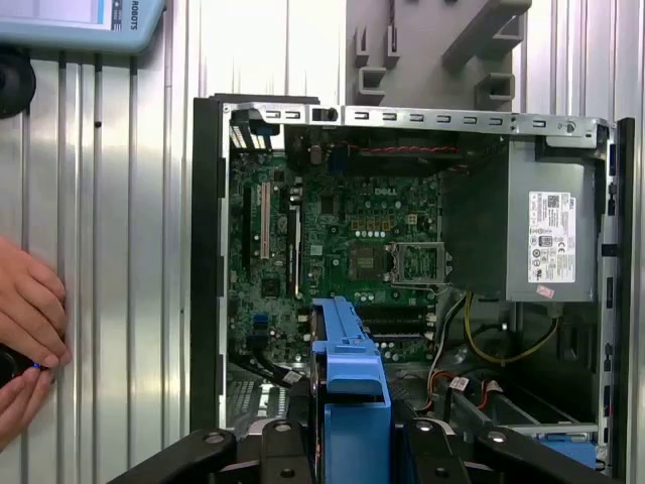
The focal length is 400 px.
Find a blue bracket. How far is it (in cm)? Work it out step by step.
Location: (357, 426)
Edge pixels: (327, 393), (386, 387)
Size in the image = √((386 − 327)² + (393 − 387)²) = 59 px
Real size ≈ 2.0 cm
Distance = focal length × real size / size in the image = 400 × 2.0 / 59 = 13.6 cm
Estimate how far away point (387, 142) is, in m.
0.328
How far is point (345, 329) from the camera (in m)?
0.181
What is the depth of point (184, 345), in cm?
47.6
